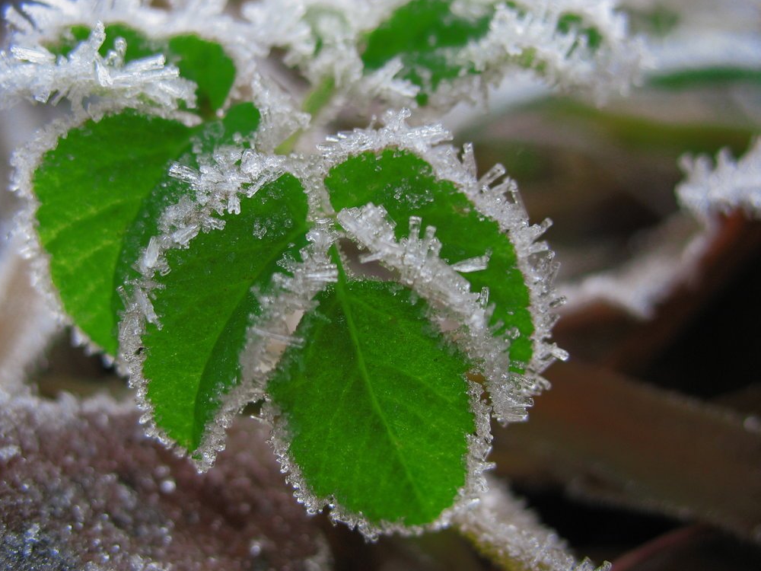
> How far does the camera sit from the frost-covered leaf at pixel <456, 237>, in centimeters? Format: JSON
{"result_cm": 5}
